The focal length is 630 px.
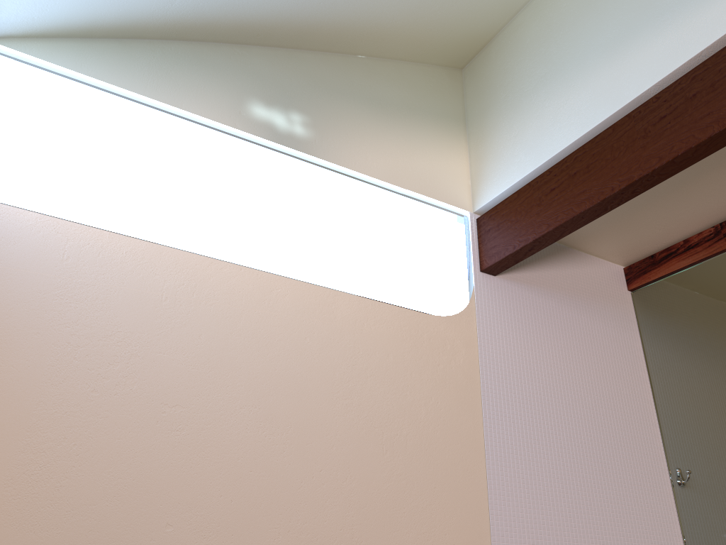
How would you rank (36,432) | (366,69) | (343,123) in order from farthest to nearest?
(366,69), (343,123), (36,432)

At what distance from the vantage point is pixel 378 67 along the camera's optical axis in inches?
123

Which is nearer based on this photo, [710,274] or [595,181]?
[595,181]

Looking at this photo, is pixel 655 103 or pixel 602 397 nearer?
pixel 655 103

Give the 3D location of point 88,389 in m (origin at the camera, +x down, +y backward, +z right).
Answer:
(0.26, -1.78, -0.78)

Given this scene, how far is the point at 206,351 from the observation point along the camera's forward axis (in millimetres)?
2006

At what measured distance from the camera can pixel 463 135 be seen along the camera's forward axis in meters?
3.22

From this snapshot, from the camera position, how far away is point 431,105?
10.5ft

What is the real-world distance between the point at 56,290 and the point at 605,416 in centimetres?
229

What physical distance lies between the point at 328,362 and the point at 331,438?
0.88 feet

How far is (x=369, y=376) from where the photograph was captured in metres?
2.28

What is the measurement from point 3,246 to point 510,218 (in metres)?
1.92

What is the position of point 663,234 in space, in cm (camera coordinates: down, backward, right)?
(-31, -310, 149)

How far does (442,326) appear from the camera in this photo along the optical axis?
256 cm

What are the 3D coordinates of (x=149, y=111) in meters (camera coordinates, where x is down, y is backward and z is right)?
(-0.70, -2.36, -0.80)

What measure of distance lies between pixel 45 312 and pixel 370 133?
5.34 feet

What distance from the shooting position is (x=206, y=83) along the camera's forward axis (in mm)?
2514

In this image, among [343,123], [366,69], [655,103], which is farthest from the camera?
[366,69]

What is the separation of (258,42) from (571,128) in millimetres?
1383

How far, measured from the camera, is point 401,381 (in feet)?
7.69

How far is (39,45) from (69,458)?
146 centimetres

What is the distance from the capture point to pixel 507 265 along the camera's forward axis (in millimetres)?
2744

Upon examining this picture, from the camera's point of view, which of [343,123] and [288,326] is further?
[343,123]
